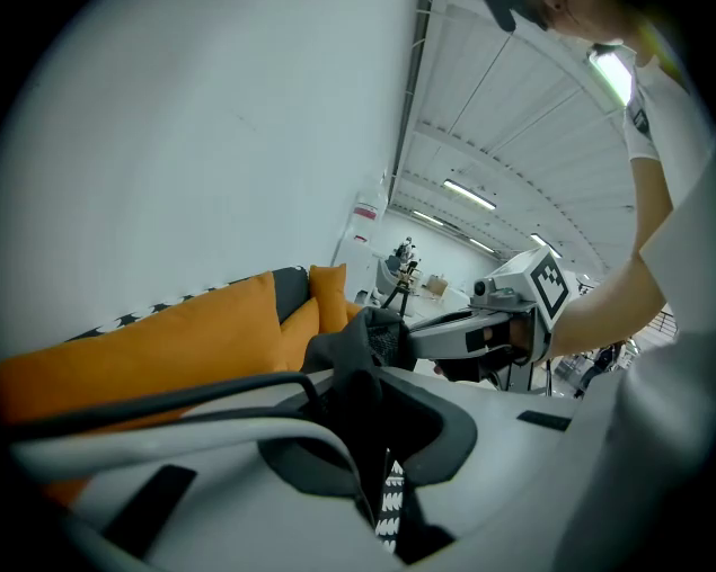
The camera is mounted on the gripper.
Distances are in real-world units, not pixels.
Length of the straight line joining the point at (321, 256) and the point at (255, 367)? I get 888 mm.
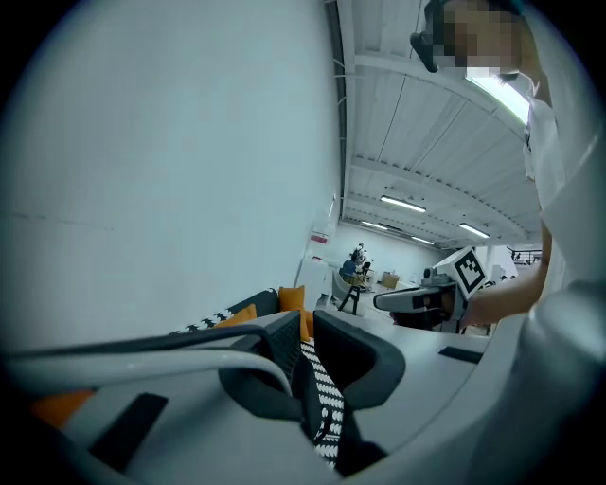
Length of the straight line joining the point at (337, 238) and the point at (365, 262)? I get 1350 mm.
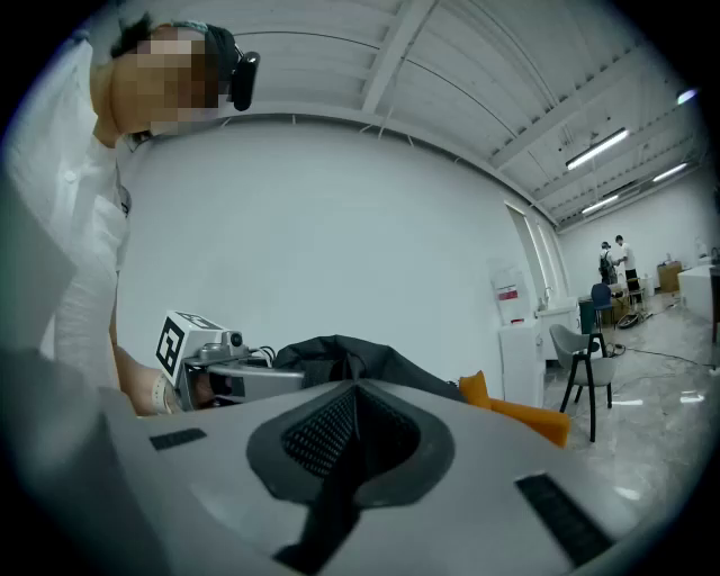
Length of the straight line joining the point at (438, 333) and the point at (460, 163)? I get 2042 mm.
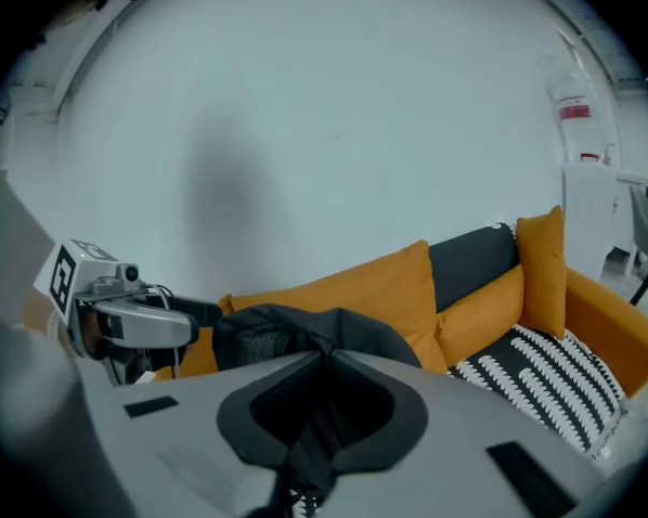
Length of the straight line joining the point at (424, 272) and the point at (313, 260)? I get 294 mm.
